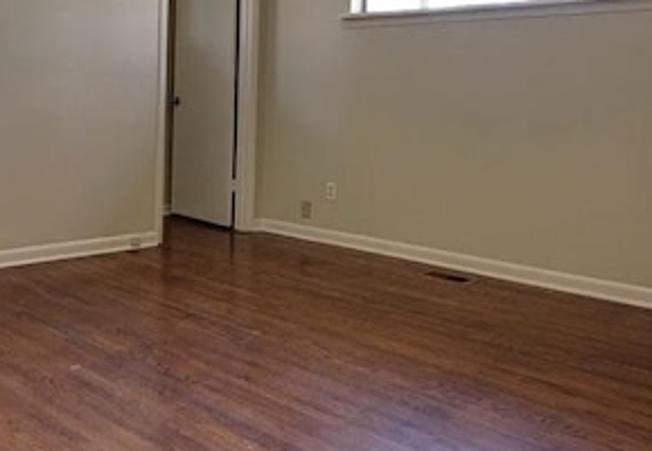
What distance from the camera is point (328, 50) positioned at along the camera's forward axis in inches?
188

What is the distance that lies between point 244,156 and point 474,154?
5.59 feet

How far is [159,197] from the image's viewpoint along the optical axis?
14.9 feet

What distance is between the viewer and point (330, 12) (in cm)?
473

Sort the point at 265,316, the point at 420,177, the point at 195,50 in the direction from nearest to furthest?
1. the point at 265,316
2. the point at 420,177
3. the point at 195,50

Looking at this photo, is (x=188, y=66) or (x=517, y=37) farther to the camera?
(x=188, y=66)

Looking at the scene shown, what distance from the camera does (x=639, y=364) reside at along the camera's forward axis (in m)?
2.93

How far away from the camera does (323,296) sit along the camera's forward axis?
3597mm

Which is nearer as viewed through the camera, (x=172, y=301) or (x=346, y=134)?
(x=172, y=301)

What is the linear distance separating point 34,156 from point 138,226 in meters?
0.89

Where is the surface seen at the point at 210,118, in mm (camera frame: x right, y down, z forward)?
(-890, -827, 5280)

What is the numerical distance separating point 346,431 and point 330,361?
0.55m

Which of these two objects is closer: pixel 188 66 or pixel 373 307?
pixel 373 307

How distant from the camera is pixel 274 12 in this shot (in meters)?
5.03

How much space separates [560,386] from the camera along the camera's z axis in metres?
2.65

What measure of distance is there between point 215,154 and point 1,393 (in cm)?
329

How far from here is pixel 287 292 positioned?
143 inches

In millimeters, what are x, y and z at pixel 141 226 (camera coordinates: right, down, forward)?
(-1212, 8, 4476)

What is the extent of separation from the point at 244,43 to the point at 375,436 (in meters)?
3.53

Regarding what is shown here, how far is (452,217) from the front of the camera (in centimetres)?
438

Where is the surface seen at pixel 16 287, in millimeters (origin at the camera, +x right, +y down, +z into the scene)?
(-1557, 319, 3378)

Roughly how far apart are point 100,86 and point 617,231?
2.92 m

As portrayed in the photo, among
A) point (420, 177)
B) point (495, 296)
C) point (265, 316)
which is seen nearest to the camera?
point (265, 316)
